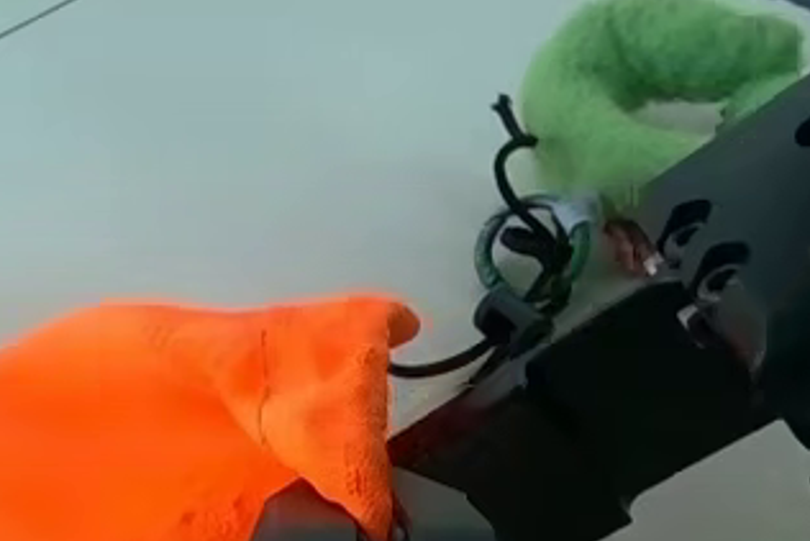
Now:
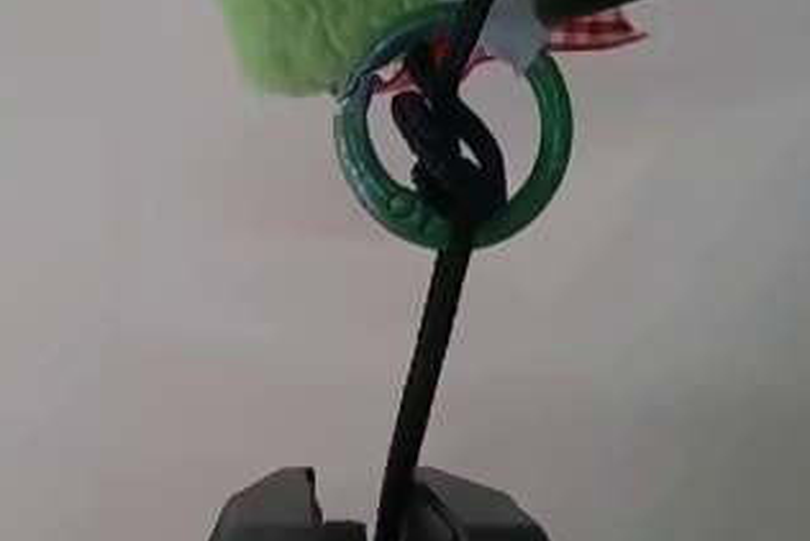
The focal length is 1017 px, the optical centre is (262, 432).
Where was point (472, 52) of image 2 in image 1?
moved
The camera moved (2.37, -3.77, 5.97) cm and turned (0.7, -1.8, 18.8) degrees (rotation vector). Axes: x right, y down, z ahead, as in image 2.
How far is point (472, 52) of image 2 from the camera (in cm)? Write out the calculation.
In image 1: it moved, so can't triangulate
Depth ≈ 9.9 cm
